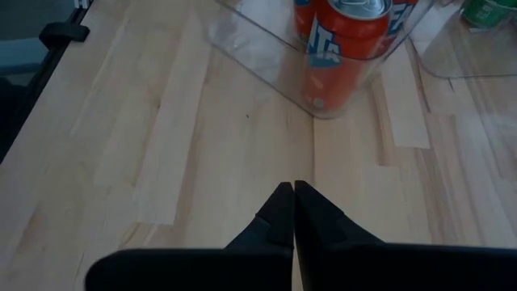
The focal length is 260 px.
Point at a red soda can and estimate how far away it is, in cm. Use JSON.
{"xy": [350, 24], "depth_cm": 20.4}
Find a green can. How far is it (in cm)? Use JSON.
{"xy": [485, 12], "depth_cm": 36.9}
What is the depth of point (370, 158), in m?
0.294
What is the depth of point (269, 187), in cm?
27.6
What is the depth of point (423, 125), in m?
0.315
